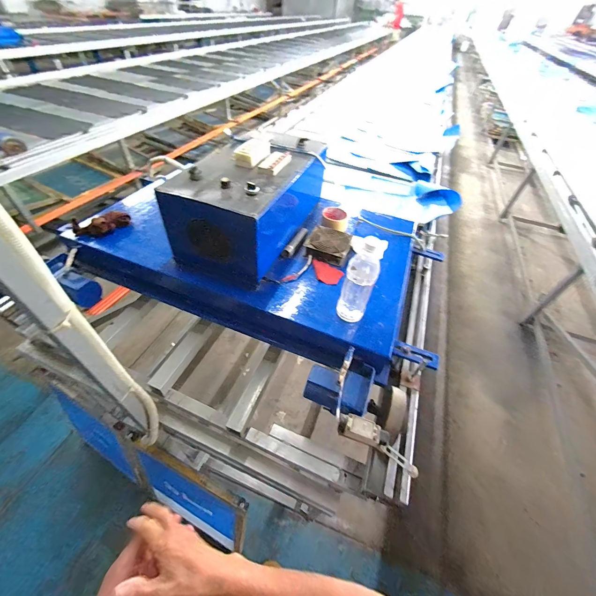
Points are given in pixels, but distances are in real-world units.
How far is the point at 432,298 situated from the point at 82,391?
1.912 metres

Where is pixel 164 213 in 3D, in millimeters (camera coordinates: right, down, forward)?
(-297, -188, 626)

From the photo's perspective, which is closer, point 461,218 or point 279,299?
point 279,299

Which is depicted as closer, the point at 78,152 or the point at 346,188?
the point at 346,188

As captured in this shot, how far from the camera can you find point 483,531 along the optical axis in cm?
107.4

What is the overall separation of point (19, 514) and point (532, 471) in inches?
78.61

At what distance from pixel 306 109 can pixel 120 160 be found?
61.86 inches

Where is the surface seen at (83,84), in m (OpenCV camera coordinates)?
(-1.481, -1.478, 1.950)

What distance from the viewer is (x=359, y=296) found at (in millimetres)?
591

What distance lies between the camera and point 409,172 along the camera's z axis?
1525mm

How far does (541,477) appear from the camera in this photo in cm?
113.7

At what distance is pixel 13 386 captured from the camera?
1325 mm

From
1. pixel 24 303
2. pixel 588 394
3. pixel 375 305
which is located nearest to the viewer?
pixel 24 303

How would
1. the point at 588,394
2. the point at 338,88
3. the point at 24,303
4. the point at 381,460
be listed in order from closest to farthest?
the point at 24,303 → the point at 381,460 → the point at 588,394 → the point at 338,88

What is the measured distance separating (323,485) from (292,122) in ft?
6.501

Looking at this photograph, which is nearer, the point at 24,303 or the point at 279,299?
the point at 24,303

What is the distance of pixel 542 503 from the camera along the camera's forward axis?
3.593 ft

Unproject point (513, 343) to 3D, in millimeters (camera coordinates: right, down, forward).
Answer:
(1291, 271, 1688)

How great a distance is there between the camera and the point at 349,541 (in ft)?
3.371

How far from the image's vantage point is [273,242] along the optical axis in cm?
77.7

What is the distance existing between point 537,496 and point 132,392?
151.7cm

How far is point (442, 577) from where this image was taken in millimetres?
1016

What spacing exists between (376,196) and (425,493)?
132.6 cm
